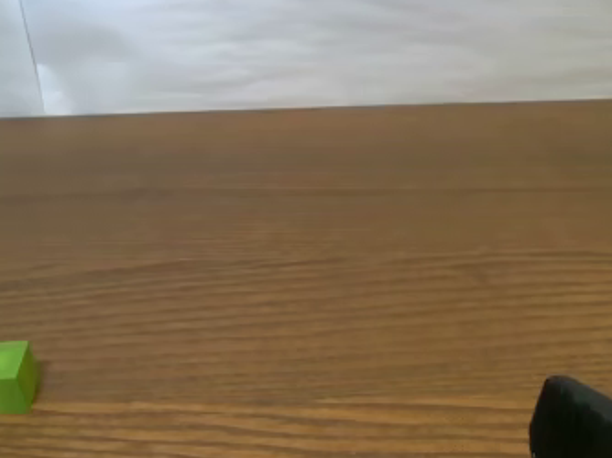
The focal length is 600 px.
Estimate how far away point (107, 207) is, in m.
0.488
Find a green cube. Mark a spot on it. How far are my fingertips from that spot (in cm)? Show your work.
Where the fingertips would meet: at (237, 407), depth ≈ 9.9 cm
Green cube: at (4, 370), depth ≈ 30.9 cm
Forward = object depth - fingertip depth = 30.9 - 9.9 = 21.0 cm
Right of the fingertips ≈ -12.0 cm
Down from the fingertips ≈ 4.6 cm
Total distance = √(forward² + right² + down²) = √(21.0² + (-12.0)² + 4.6²) = 24.6 cm
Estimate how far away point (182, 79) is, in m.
0.626
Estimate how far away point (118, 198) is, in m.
0.498
